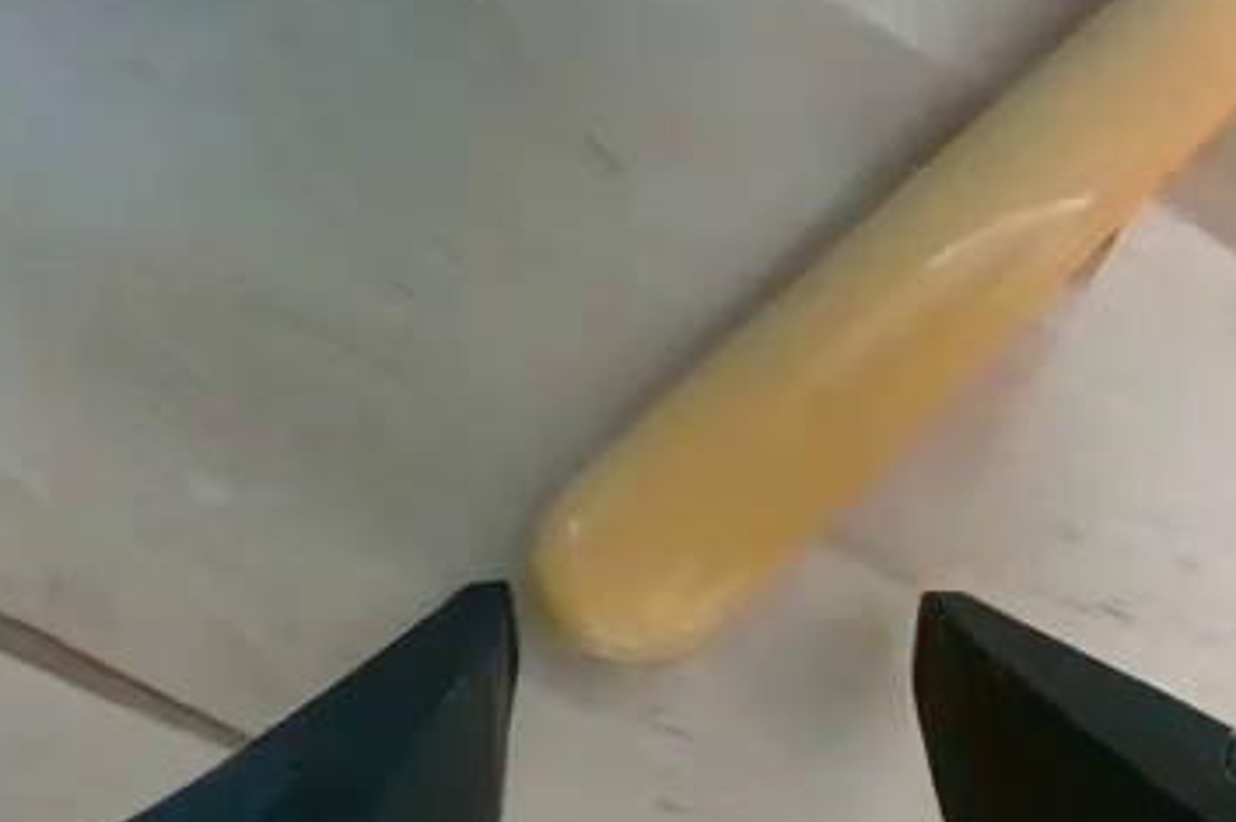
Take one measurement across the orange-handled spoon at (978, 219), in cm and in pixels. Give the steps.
Real span ≈ 1.7 cm
Edges: (927, 162), (1051, 300)
Span in pixels = √((1051 - 927)² + (300 - 162)²) = 186 px
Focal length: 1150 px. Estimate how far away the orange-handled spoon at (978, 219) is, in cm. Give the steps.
Distance = focal length · real span / span in pixels = 1150 · 1.7 / 186 = 10.5 cm
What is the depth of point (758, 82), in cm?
9.9
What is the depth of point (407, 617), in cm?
10.5
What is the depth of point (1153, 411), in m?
0.109
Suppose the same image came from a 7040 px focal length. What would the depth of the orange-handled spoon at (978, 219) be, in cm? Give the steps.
Distance = focal length · real span / span in pixels = 7040 · 1.7 / 186 = 64.3 cm
